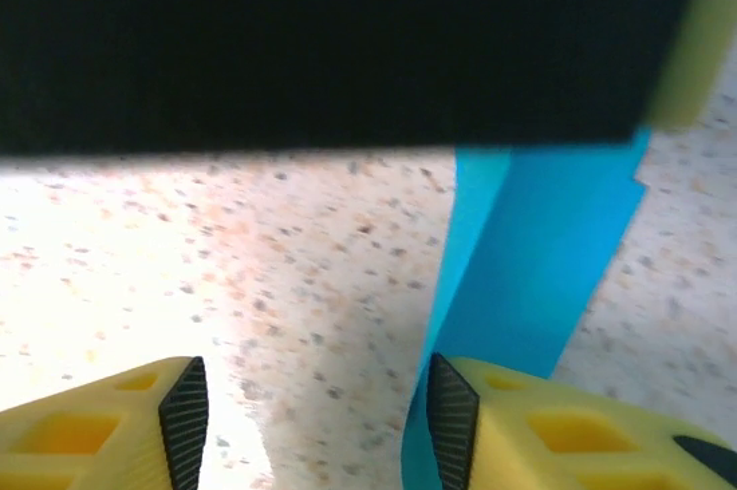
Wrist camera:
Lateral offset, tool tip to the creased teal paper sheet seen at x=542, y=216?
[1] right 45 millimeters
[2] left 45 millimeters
[1] right 45 millimeters

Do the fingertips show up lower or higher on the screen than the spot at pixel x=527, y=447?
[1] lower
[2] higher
[2] higher

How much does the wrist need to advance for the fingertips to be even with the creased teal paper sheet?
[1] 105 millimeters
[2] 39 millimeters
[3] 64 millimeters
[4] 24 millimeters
[4] 24 millimeters

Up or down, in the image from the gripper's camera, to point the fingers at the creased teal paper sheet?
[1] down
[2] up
[2] up

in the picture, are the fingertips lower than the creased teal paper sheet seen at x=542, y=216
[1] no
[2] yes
[2] yes

